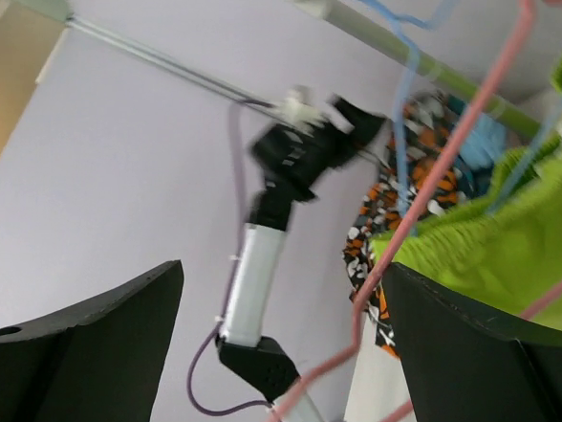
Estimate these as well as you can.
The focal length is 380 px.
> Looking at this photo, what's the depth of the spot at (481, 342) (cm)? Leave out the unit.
7.2
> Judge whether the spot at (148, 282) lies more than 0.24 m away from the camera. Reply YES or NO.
NO
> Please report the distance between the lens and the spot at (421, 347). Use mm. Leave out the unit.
103
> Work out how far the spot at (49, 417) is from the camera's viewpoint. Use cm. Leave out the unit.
6.5
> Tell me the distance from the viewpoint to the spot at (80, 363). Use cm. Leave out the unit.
7.4
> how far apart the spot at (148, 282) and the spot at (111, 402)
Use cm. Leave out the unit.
3.2
